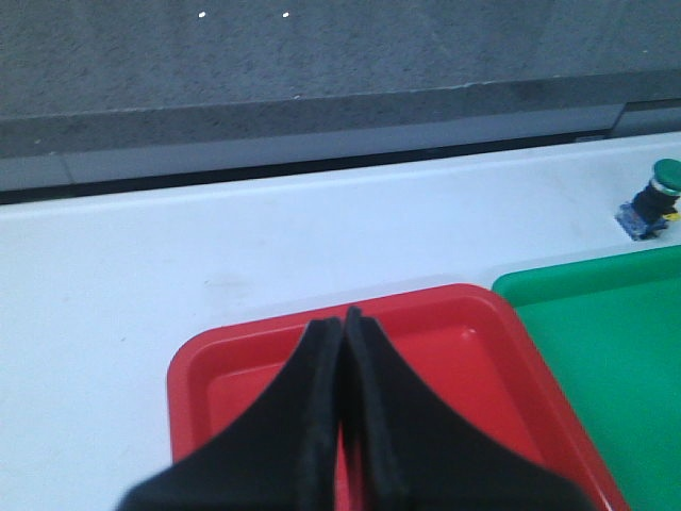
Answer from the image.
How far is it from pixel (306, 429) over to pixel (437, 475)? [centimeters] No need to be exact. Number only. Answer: 2
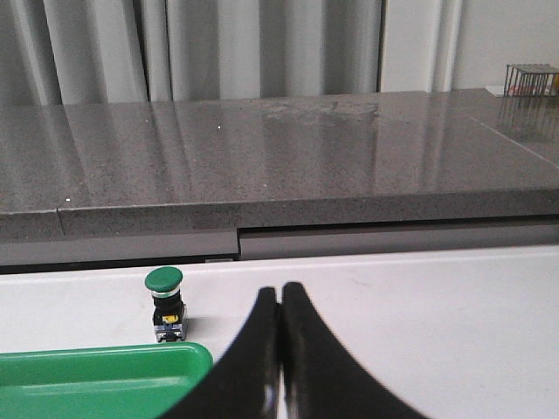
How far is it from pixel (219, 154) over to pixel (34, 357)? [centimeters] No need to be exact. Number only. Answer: 40
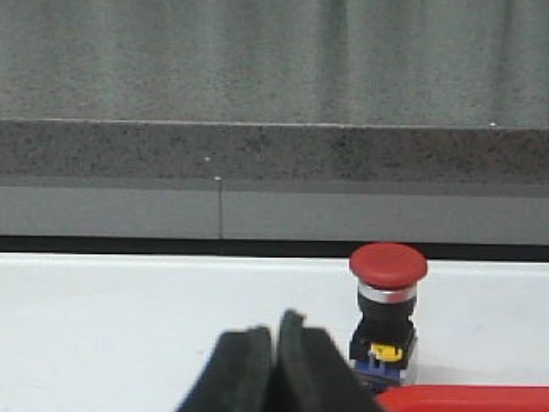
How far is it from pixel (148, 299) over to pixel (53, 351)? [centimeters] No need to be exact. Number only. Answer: 7
